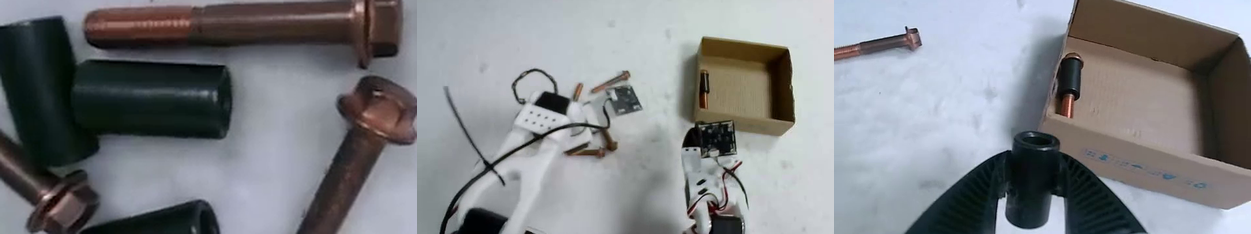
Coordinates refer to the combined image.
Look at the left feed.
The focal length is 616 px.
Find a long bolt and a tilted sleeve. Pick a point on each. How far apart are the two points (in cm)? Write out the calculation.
Long bolt: at (230, 22), depth ≈ 13.4 cm
Tilted sleeve: at (40, 87), depth ≈ 13.9 cm
Difference across the image ≈ 4.5 cm
Depth difference = 13.9 − 13.4 = 0.5 cm
Total distance = √(difference across the image² + depth difference²) = √(4.5² + 0.5²) = 4.5 cm
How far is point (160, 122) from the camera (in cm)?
14.2
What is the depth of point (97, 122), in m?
0.14
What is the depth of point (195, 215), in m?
0.15
